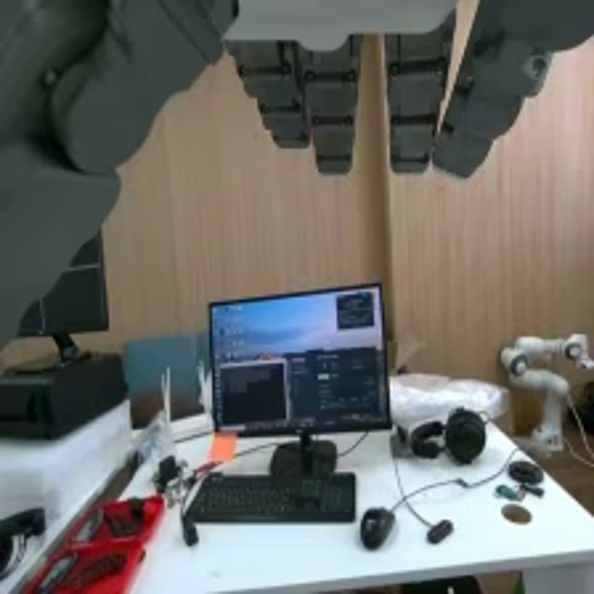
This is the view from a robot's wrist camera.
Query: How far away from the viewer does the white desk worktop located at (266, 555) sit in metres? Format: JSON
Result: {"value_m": 0.80}
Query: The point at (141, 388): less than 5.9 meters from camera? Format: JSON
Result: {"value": true}
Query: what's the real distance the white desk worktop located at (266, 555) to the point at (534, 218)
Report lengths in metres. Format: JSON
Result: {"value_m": 2.68}
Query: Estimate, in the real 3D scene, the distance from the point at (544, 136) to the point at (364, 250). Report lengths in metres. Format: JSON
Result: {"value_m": 1.42}
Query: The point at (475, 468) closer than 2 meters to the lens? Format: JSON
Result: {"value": true}
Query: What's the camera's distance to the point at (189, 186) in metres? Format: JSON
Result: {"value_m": 2.84}
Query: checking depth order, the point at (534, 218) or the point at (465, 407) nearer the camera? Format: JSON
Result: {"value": "point at (465, 407)"}
